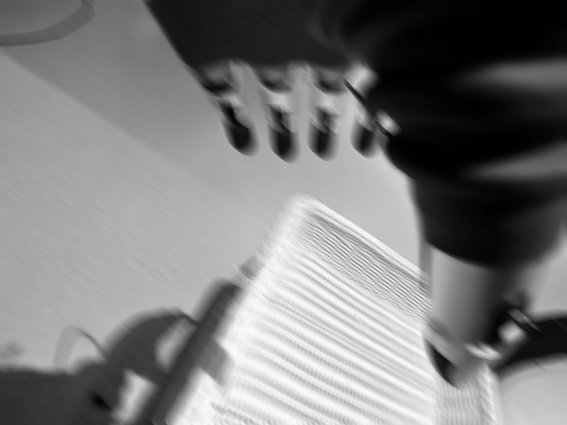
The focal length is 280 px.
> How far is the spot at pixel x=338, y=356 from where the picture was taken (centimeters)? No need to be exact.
roughly 37 cm
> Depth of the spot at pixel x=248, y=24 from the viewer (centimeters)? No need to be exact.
roughly 7 cm
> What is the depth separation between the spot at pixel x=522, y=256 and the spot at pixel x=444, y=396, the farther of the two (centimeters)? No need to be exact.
roughly 33 cm
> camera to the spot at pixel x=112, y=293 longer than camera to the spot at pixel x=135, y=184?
no
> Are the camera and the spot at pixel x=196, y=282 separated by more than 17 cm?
yes
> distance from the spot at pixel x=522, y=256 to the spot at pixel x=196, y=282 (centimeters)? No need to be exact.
roughly 39 cm
